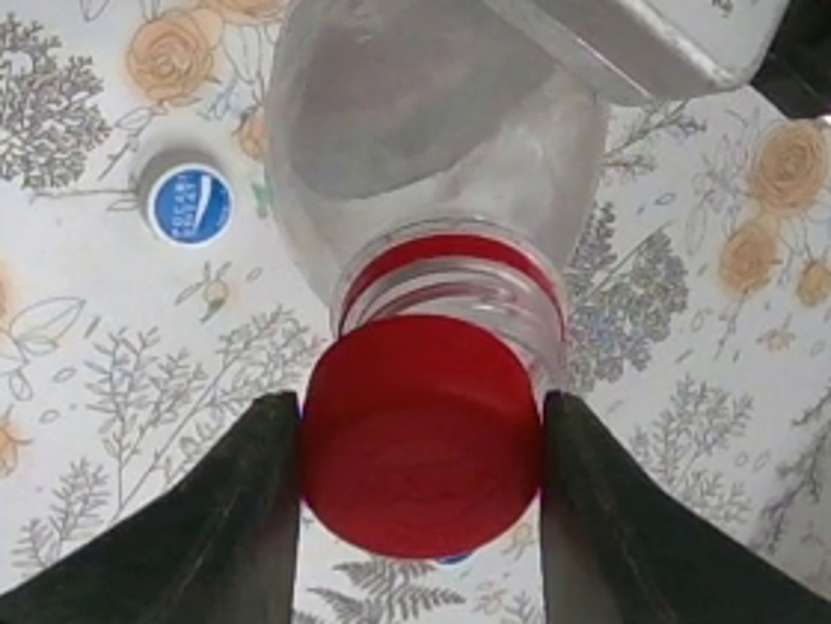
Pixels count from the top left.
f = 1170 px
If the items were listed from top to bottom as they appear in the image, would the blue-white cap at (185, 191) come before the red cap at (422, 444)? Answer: yes
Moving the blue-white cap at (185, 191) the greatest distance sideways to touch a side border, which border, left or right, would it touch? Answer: right
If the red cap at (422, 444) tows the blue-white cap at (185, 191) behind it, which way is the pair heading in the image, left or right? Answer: right
